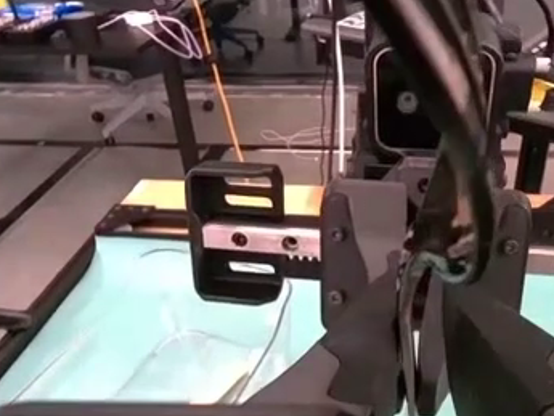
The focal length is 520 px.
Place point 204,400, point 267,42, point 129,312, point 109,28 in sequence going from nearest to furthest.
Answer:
point 204,400 < point 129,312 < point 109,28 < point 267,42

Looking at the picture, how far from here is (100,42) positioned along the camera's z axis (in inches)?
78.73

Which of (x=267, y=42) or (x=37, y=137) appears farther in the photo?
(x=267, y=42)

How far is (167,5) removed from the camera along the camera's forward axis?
2.194 m

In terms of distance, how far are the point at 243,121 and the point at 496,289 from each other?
3085 mm

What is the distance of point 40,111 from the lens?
3.458 m

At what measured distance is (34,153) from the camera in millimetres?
2988

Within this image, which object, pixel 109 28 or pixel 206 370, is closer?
pixel 206 370

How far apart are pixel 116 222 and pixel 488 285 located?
65.2cm

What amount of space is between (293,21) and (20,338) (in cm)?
371.5

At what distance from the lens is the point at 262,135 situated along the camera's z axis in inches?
118.11

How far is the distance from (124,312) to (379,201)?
1.678 ft

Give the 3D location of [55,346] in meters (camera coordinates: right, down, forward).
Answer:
(-0.229, 0.146, 0.594)

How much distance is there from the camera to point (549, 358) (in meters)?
0.064

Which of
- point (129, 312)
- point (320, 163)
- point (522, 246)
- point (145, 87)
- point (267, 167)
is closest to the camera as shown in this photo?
point (522, 246)

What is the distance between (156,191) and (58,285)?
8.80 inches

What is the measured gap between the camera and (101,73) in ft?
9.602

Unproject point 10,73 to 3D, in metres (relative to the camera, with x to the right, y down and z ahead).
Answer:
(-1.784, -0.922, 3.897)

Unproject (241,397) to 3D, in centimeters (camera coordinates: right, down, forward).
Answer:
(-3.1, 17.9, 50.3)

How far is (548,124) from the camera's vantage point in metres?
0.805

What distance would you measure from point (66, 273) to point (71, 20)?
158.1 cm

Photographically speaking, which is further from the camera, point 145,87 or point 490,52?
point 145,87

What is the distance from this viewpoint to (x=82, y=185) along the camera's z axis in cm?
264.6
